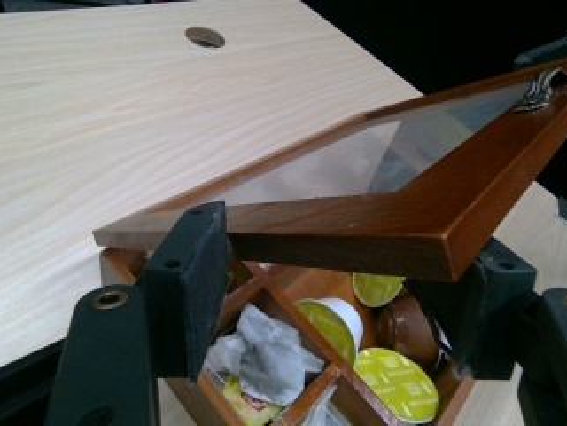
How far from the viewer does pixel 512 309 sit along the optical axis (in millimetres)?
72

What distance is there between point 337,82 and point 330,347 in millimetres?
394

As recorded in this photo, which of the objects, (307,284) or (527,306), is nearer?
(527,306)

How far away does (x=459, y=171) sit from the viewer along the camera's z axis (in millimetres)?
97

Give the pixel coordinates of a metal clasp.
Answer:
(543, 86)

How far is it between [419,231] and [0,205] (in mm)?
287

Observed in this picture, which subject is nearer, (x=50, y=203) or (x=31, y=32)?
(x=50, y=203)

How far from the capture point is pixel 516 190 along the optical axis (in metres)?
0.09

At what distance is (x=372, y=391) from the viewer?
20.5 centimetres

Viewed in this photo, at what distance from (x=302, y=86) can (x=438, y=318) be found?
1.420 ft

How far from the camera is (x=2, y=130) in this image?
11.73 inches

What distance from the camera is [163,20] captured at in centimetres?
47.2

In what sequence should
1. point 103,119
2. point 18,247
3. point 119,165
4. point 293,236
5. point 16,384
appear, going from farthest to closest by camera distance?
point 103,119
point 119,165
point 18,247
point 293,236
point 16,384

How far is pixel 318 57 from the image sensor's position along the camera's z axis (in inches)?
21.31

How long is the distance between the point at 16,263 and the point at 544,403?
27.4cm

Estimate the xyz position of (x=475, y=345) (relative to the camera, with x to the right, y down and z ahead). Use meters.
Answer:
(0.038, 0.026, 0.074)

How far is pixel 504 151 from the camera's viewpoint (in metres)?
0.10

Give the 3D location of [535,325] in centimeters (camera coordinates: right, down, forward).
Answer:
(4.5, 2.0, 6.8)
